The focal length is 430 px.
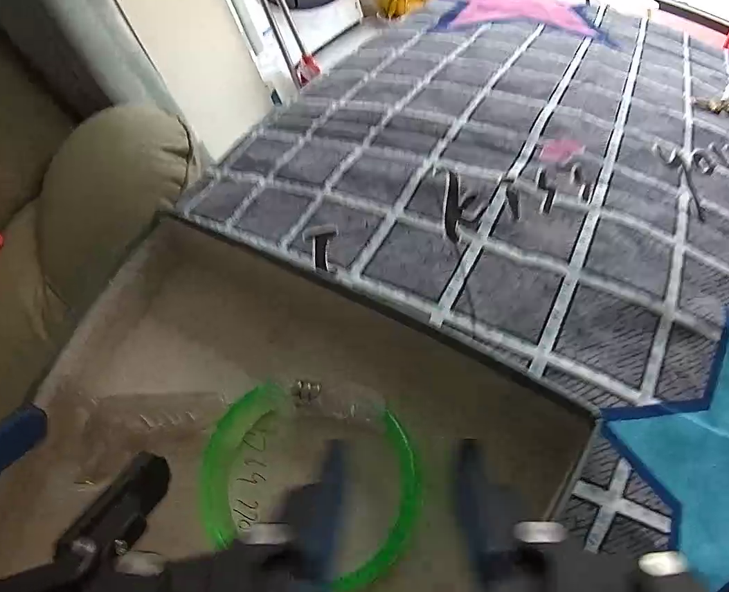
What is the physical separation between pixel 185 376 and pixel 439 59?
10.39 inches

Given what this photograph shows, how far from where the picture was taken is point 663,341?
0.13 meters

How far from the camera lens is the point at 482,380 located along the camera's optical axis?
11.4 centimetres

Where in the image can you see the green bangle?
(311, 484)

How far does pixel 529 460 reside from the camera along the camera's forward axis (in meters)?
0.11

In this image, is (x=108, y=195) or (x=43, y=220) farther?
(x=43, y=220)

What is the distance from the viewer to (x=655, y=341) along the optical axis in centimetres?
13.2

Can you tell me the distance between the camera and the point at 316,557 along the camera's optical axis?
7.1 centimetres

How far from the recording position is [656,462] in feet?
0.36

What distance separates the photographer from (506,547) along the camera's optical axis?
0.07 m

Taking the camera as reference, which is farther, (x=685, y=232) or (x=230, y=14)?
(x=230, y=14)

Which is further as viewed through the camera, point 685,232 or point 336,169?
point 336,169

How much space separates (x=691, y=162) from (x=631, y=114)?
4.9 cm

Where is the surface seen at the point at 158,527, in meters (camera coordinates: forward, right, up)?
(0.137, -0.085, -0.088)

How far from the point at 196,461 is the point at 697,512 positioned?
0.19 m

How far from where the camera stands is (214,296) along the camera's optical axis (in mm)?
185

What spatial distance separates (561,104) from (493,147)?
6.4 centimetres

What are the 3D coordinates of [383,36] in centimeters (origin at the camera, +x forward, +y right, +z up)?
(31.8, 1.2, 22.5)
